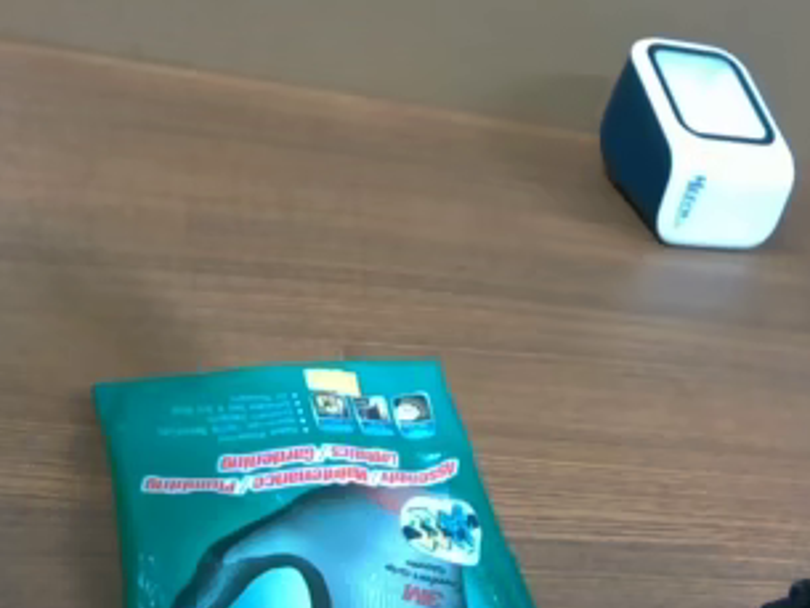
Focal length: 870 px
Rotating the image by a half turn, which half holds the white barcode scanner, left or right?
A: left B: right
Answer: A
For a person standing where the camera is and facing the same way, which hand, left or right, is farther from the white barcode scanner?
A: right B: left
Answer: B
